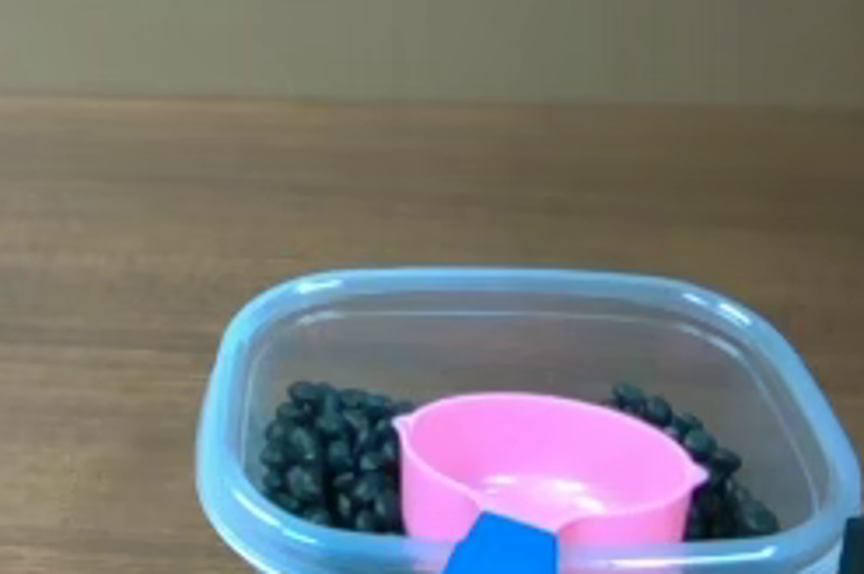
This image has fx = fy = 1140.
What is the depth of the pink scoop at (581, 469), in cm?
28.0
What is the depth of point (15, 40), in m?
0.630
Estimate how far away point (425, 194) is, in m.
0.544
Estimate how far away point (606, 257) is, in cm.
49.7
